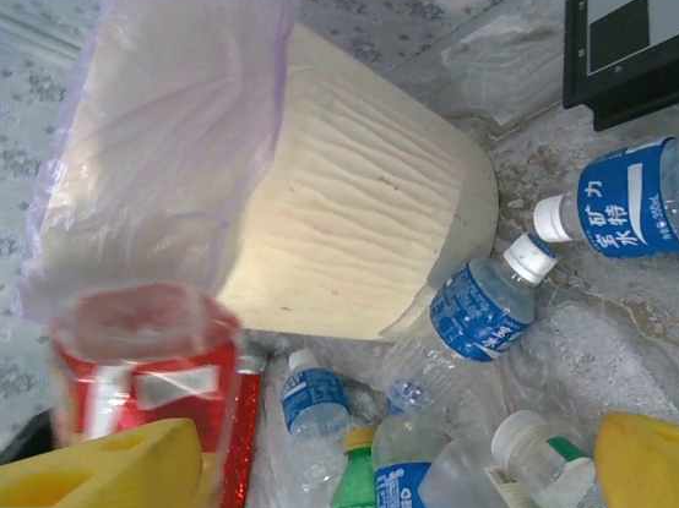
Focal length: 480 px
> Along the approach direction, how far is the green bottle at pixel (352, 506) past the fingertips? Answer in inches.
Roughly 7.4 in.
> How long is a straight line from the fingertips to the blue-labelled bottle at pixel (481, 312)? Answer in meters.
approx 0.232 m
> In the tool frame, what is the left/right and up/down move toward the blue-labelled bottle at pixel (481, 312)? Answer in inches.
The in-plane displacement from the gripper axis to the blue-labelled bottle at pixel (481, 312) amounts to 2.3 in right and 3.8 in down.
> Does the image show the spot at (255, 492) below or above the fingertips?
In the image, the spot at (255, 492) is below the fingertips.
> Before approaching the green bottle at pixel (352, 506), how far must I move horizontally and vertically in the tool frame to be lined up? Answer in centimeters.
The in-plane displacement from the gripper axis to the green bottle at pixel (352, 506) amounts to 3.3 cm left and 26.5 cm down.
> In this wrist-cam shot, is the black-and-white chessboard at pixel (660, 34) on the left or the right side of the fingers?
Looks like right.
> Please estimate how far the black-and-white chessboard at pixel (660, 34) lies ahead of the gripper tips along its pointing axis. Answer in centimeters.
24.1 cm.
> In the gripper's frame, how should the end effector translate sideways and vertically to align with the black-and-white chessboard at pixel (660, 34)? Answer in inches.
The gripper should go 6.2 in right and 2.9 in up.
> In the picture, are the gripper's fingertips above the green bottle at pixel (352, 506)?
Yes.
